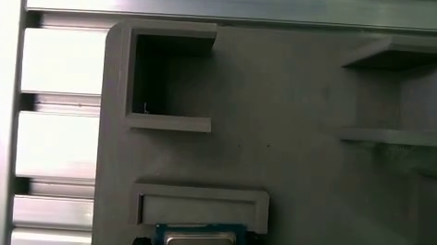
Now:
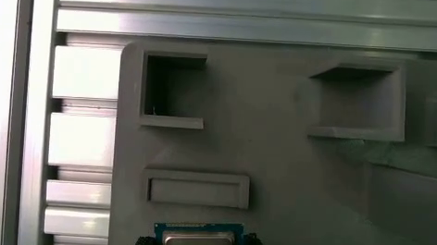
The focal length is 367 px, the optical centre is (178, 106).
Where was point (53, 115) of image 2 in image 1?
[21, 114]
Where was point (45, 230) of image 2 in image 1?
out of view
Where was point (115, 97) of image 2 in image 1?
[99, 92]
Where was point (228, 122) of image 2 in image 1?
[240, 123]
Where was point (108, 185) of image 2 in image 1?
[91, 202]
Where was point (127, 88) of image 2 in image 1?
[111, 79]
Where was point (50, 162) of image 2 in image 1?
[18, 173]
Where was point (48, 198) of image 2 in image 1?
[15, 217]
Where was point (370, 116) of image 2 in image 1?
[426, 114]
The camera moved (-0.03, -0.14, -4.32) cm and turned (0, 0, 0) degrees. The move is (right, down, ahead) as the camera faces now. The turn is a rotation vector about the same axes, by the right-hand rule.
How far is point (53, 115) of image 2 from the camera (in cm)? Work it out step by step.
Match in image 1: (21, 114)
Lens distortion: small
Corrected for the turn = (21, 114) rotated by (0, 0, 0) degrees = (21, 114)
Shift in x = 21 - 53 = -32 px
Pixels from centre = 21 - 178 = -157 px
Depth = (focal length × move right - pixels from centre × move ahead) / shift = (367 × (-0.03) - (-157) × (-4.32)) / (-32) = (-11.01 - 678.24) / (-32) = -689.25 / (-32) = 21.5 cm
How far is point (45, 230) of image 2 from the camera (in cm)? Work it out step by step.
Match in image 1: out of view, so can't triangulate
Depth by eye ≈ 21.5 cm
